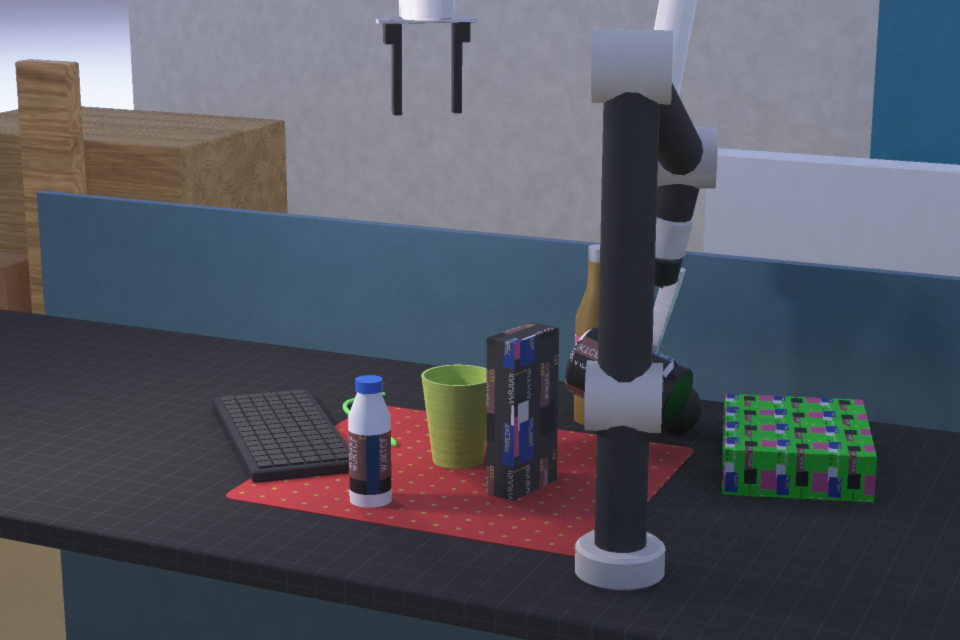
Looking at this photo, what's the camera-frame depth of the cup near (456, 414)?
about 2.02 metres
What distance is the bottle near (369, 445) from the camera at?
about 1.91 metres
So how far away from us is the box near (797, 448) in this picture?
about 1.96 metres
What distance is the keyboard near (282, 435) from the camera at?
about 2.11 metres
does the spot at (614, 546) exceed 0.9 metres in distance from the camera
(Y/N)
Y
